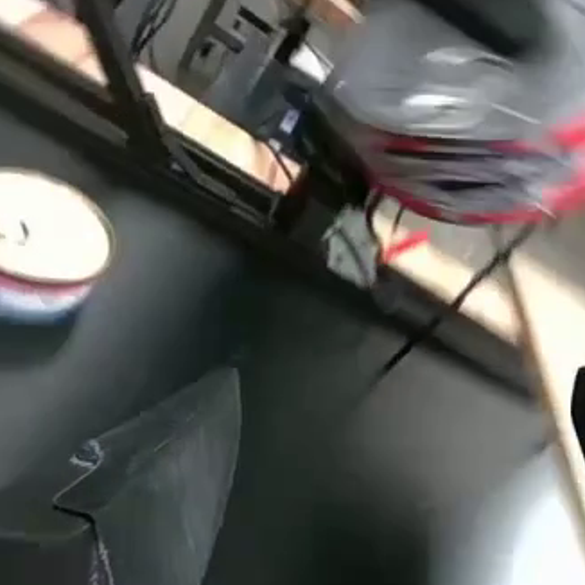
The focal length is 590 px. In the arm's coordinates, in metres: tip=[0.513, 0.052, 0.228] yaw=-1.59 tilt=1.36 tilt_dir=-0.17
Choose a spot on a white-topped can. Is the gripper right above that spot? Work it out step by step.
White-topped can: at (29, 252)
Spot straight below the gripper: below the picture
Gap right in the picture ~ -0.110 m
Gap up in the picture ~ 0.191 m
Picture right, in the arm's axes = (cos(yaw), sin(yaw)) = (cos(-1.59), sin(-1.59)) = (-0.019, -1.000)
Picture up, in the arm's axes = (-sin(yaw), cos(yaw)) = (1.000, -0.019)
Move = gap right * picture right + gap up * picture up = -0.110 * (-0.019, -1.000) + 0.191 * (1.000, -0.019) = (0.193, 0.106) m
Goal = tip + move = (0.513, 0.052) + (0.193, 0.106) = (0.706, 0.158) m
Length of the move = sqrt(0.193**2 + 0.106**2) = 0.220 m
Lined up (within 0.02 m)? 0.220 >= 0.02, so no
